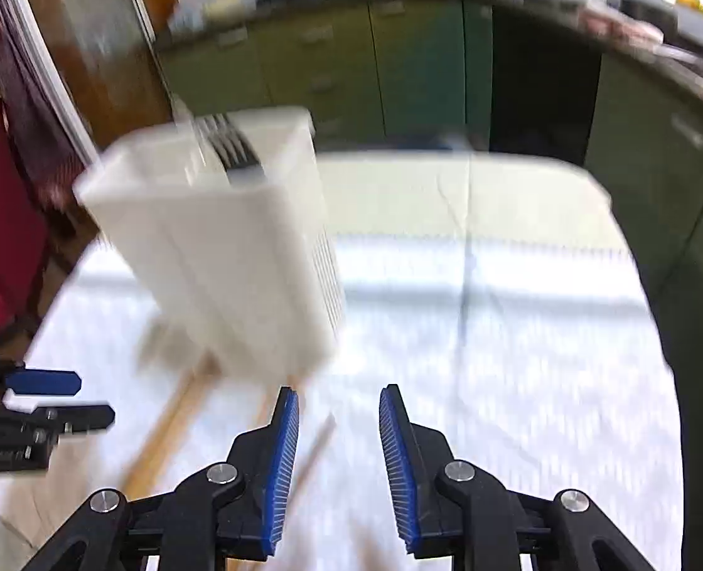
Q: is point (181, 24) nearer to camera compared to point (391, 176)
A: no
Q: What distance separates point (597, 128) from the camera?
A: 30.1 inches
Q: Tell me how far into the scene point (454, 138) sits, measured from the camera.
A: 70.6 inches
Q: Estimate, in the real 3D scene, the distance from point (597, 128) to point (181, 24).
A: 66.6 inches
Q: Which is closer to the camera if you compare point (297, 134) and point (417, 442)?
A: point (417, 442)
Q: Guess how far point (307, 461) is from the lens.
A: 8.8 inches
Q: Find the real distance, not the image one, between point (297, 134) and point (417, 442).
A: 5.5 inches
